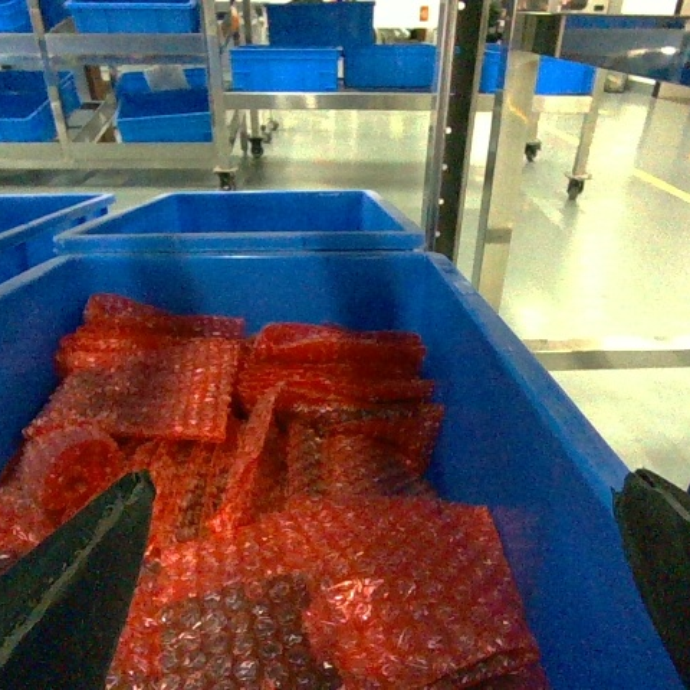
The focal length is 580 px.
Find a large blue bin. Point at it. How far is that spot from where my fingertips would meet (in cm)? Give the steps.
Where the fingertips would meet: pixel (380, 488), depth ≈ 10.1 cm
Large blue bin: pixel (190, 222), depth ≈ 96.1 cm
Ahead = object depth - fingertip depth = 96.1 - 10.1 = 86.0 cm
Right of the fingertips ≈ -24.1 cm
Down from the fingertips ≈ -25.1 cm
Distance = √(ahead² + right² + down²) = √(86.0² + (-24.1)² + (-25.1)²) = 92.8 cm
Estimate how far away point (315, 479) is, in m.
0.353
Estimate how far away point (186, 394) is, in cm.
39.9
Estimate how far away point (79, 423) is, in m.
0.376
